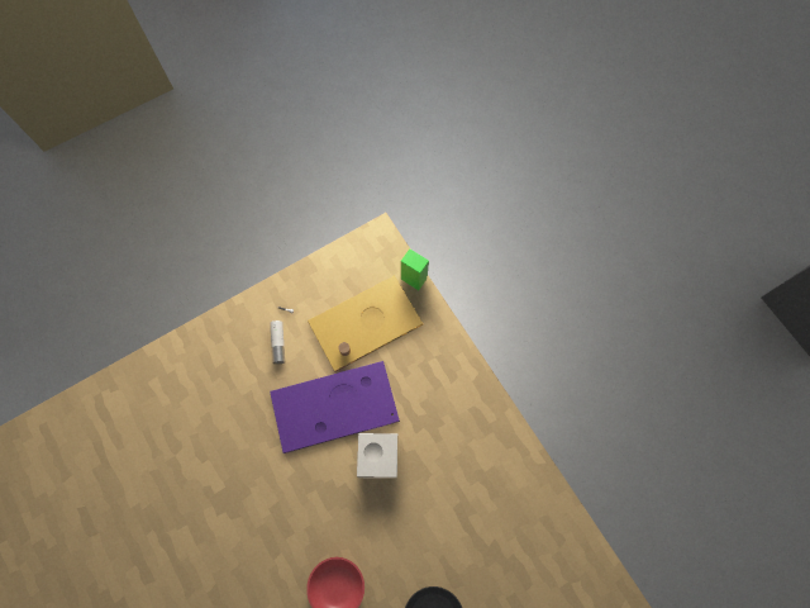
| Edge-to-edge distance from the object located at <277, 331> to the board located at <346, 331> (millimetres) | 42 |
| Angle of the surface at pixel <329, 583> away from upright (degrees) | 89 |
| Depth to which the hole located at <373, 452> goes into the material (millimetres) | 8 |
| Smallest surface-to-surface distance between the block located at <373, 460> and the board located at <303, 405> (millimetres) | 6 |
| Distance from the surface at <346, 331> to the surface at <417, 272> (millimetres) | 158 |
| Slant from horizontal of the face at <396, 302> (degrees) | 0 |
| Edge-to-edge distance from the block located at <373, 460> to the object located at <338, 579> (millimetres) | 117 |
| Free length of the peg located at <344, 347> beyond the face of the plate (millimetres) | 22 |
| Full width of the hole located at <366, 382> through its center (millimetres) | 18 |
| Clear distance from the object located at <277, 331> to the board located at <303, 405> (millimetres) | 40 |
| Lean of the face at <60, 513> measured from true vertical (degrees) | 90 |
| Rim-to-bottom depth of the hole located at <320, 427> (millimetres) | 6 |
